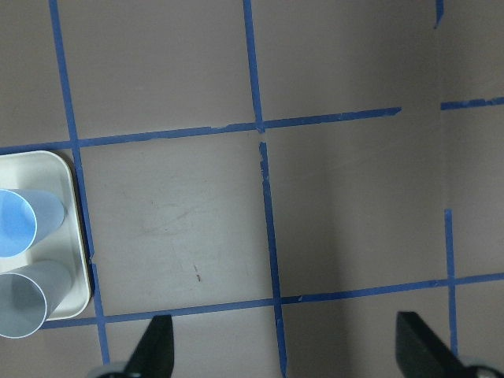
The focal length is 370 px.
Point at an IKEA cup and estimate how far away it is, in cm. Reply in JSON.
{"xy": [37, 283], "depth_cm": 40.4}
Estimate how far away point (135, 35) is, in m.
0.456
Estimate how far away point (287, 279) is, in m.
0.495
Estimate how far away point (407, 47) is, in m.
0.466
